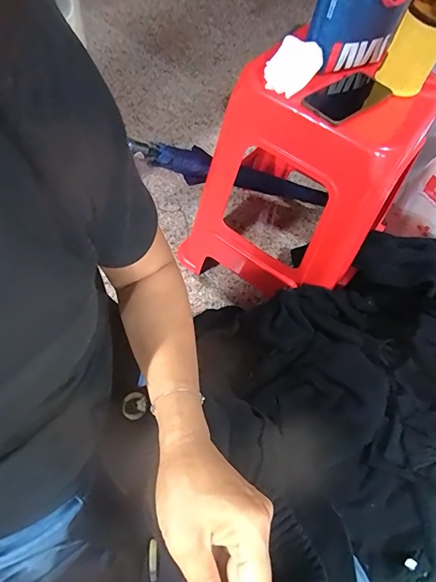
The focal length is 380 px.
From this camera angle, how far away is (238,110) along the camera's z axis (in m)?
0.666

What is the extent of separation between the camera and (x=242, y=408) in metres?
0.481

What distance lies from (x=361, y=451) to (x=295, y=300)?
287mm

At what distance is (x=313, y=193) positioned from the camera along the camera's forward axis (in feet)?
3.321

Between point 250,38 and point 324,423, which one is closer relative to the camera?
point 324,423

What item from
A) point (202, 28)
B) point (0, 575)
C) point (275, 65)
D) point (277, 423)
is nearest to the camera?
point (0, 575)

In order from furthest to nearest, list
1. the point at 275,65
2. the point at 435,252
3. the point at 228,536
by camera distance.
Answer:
the point at 435,252
the point at 275,65
the point at 228,536

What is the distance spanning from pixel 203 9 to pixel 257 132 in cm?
125.2

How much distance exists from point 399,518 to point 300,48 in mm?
760

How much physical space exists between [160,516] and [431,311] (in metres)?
0.632

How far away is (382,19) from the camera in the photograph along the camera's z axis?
575 mm

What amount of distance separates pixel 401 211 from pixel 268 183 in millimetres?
373

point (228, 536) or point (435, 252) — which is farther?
point (435, 252)

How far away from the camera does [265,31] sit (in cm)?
150.2

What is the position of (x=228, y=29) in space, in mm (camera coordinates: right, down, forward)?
(40, -1033, 1505)

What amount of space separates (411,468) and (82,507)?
48.9cm

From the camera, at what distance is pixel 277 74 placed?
0.604m

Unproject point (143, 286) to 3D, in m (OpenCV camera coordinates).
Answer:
(-0.075, -0.005, 0.381)

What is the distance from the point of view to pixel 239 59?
4.681 ft

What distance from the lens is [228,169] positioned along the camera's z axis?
0.759 metres

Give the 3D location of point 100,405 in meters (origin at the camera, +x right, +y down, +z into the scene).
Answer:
(-0.114, 0.112, 0.372)

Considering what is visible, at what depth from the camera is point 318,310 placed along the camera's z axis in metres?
0.759

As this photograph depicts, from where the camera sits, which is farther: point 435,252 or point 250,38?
point 250,38
